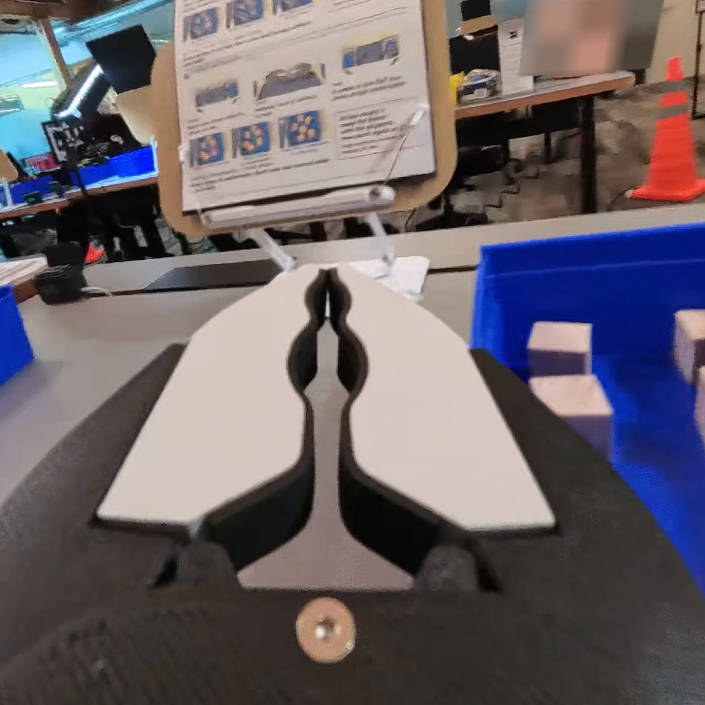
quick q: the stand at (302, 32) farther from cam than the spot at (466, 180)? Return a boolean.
false
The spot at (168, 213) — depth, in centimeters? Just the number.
54.1
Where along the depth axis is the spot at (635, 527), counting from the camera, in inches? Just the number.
2.8
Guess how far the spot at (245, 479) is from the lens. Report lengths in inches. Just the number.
2.8
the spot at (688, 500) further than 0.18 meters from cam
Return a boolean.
true
